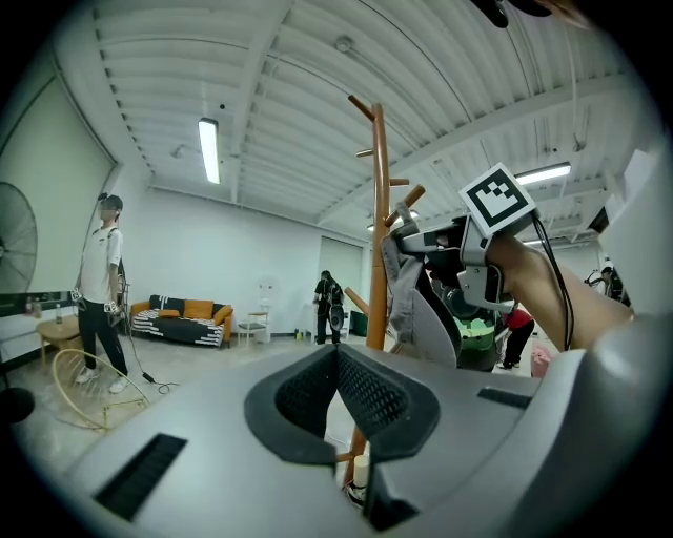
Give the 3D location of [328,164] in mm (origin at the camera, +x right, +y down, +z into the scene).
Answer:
(-146, -1762, 2403)

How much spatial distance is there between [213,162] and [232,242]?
7.045 feet

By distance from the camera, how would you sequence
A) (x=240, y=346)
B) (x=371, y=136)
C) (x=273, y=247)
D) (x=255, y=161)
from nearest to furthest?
(x=371, y=136) → (x=255, y=161) → (x=240, y=346) → (x=273, y=247)

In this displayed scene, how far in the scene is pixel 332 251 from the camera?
5.223 m

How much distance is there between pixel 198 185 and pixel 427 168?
185.65 inches

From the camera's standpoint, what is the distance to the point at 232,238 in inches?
136.71

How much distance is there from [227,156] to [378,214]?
313.8cm

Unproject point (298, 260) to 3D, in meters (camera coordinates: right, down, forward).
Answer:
(-1.118, -0.236, 4.452)

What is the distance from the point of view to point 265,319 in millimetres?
3541

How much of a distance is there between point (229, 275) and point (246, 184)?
2158 millimetres

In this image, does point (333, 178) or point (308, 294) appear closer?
point (333, 178)

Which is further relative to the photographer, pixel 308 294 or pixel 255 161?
pixel 308 294

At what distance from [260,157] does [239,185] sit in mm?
1119

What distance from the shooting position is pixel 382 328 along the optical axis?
0.299 m

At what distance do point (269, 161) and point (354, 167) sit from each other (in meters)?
1.476

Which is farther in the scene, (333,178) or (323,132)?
(333,178)

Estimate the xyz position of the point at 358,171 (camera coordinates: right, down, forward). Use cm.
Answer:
(36.7, -170.6, 253.4)

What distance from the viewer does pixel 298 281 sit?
4421 mm

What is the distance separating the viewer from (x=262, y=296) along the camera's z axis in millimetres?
3839

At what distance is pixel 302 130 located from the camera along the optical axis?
173.7 centimetres

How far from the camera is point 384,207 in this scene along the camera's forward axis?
32.5cm

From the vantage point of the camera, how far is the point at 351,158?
7.321 feet

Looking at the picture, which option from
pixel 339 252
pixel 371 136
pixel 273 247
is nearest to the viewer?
pixel 371 136
